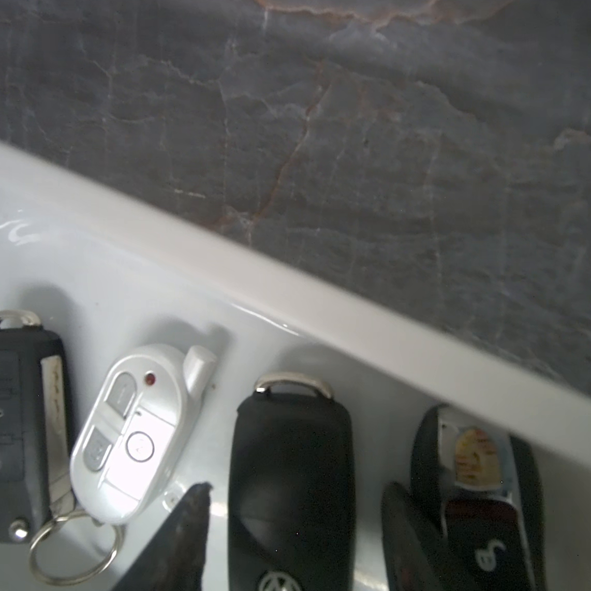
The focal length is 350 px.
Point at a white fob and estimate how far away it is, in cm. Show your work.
Pixel: (149, 401)
Opposite edges: (96, 518), (173, 347)
Size in pixels = sqrt((173 - 96)**2 + (518 - 347)**2) = 188 px
True size ~ 5.7 cm
Depth = focal length * true size / size in pixels = 350 * 5.7 / 188 = 10.6 cm
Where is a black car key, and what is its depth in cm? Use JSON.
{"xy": [14, 397], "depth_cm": 11.0}
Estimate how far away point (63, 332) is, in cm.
12.2
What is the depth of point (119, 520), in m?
0.108
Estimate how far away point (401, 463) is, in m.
0.101
